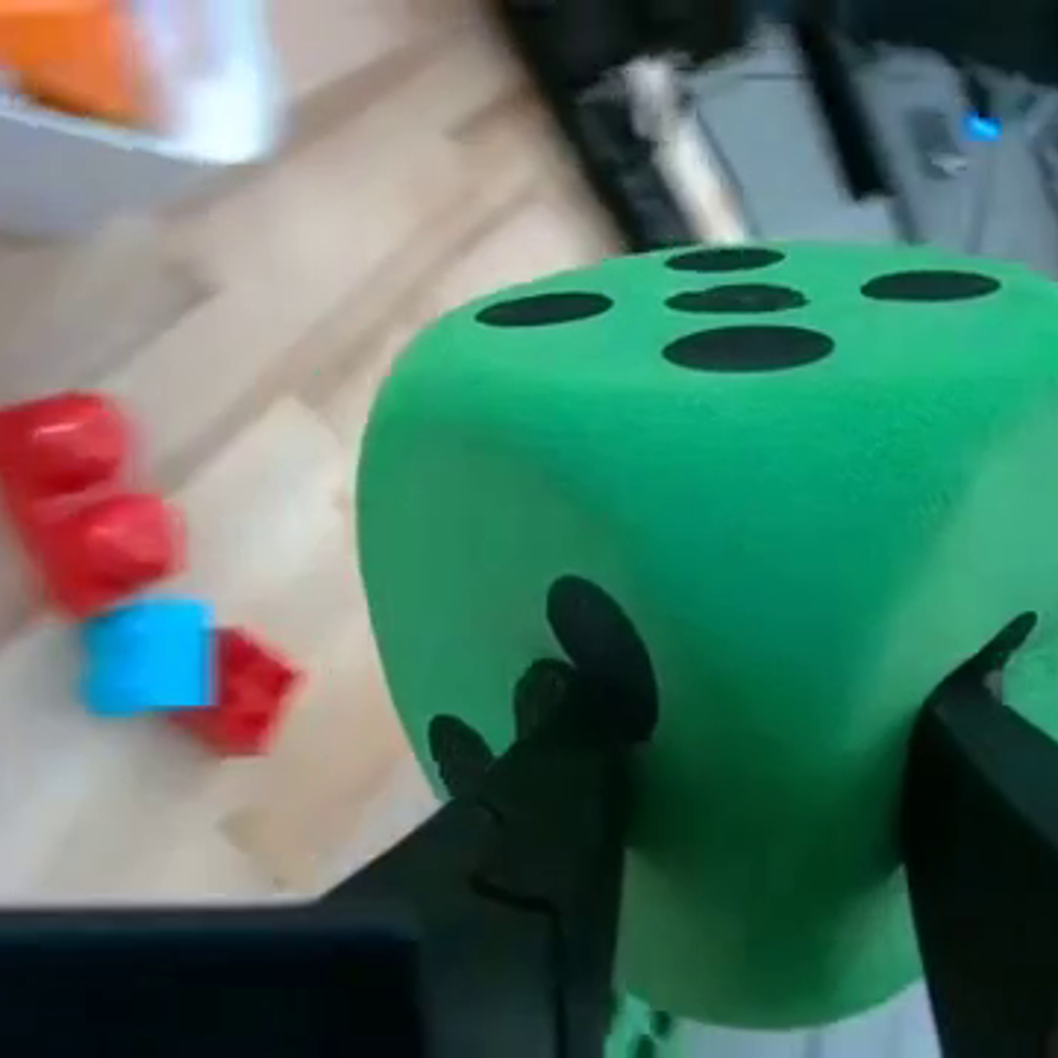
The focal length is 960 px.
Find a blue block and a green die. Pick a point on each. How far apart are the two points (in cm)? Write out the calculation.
Blue block: at (151, 636), depth ≈ 27.7 cm
Green die: at (750, 465), depth ≈ 8.3 cm
Difference in the image plane ≈ 16.0 cm
Depth difference = 27.7 - 8.3 = 19.4 cm
Total distance = sqrt(difference in the image plane^2 + depth difference^2) = sqrt(16.0^2 + 19.4^2) = 25.1 cm
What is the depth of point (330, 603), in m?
0.368
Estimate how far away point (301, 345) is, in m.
0.380
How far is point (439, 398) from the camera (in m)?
0.100
